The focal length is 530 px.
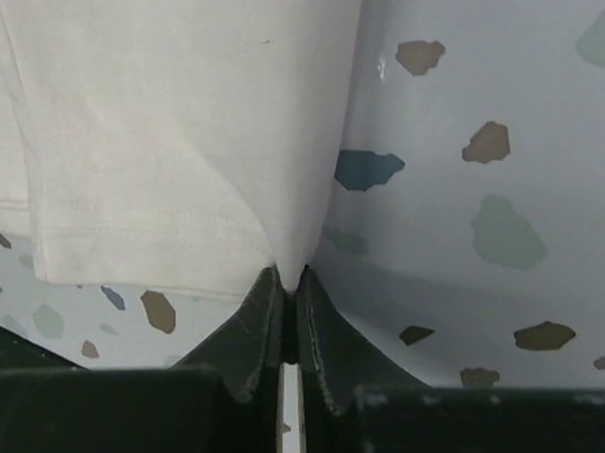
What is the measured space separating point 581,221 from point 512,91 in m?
0.032

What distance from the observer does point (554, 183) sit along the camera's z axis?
114mm

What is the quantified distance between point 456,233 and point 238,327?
6.0 centimetres

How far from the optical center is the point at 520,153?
0.115 meters

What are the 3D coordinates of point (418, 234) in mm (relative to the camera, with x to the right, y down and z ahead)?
(29, 2, 133)

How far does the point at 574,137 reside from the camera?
10.9 cm

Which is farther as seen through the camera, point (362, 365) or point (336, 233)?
point (336, 233)

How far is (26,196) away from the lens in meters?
0.184

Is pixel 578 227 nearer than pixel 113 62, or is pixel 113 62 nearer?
pixel 578 227

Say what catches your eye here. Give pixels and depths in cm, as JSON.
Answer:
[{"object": "cloth", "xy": [152, 48], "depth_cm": 13.8}]

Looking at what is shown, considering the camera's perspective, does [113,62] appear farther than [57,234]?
No

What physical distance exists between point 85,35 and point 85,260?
7.4 cm

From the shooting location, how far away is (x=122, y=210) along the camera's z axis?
164mm

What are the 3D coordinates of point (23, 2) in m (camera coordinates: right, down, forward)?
(-0.079, -0.064, 0.147)

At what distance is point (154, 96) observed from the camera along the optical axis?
14.4cm

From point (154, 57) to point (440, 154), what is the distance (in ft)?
0.255

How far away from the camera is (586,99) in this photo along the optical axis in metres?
0.105

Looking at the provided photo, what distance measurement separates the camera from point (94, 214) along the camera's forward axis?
0.169 meters
